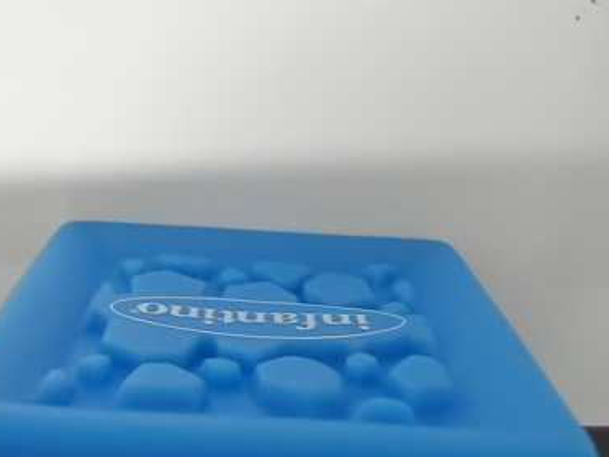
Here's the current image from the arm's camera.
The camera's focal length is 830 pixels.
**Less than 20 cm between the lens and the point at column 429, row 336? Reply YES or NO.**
YES

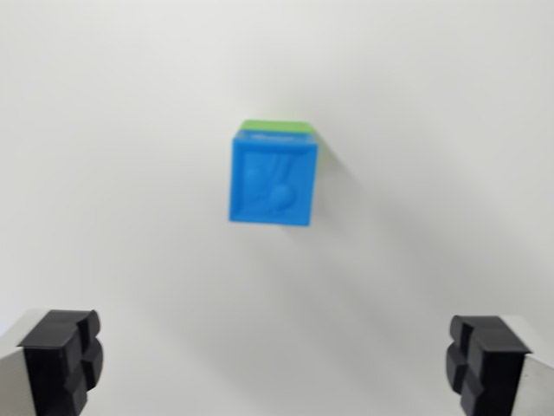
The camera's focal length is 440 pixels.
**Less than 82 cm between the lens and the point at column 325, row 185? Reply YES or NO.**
YES

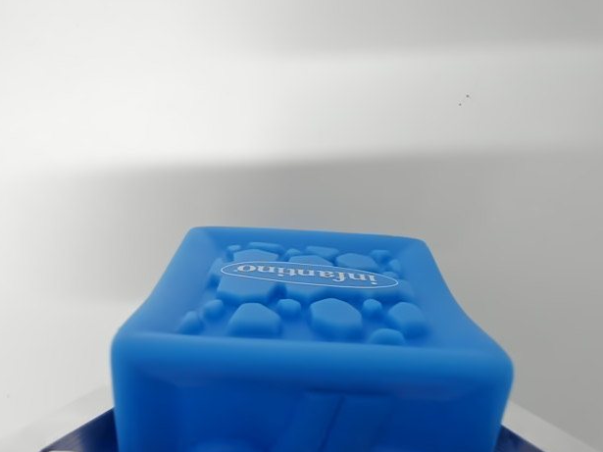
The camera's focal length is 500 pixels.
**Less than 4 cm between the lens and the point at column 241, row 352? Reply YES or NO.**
NO

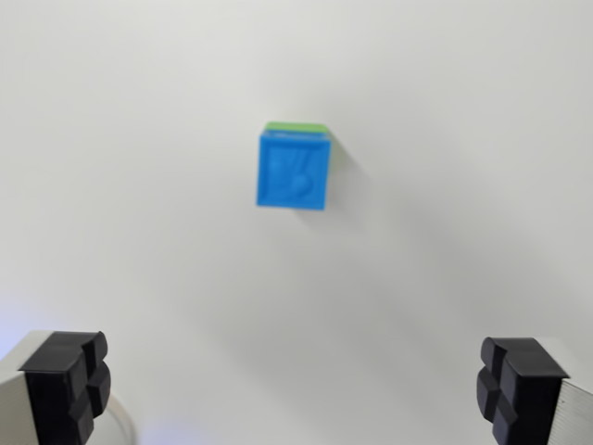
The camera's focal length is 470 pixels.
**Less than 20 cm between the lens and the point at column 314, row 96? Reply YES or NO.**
NO

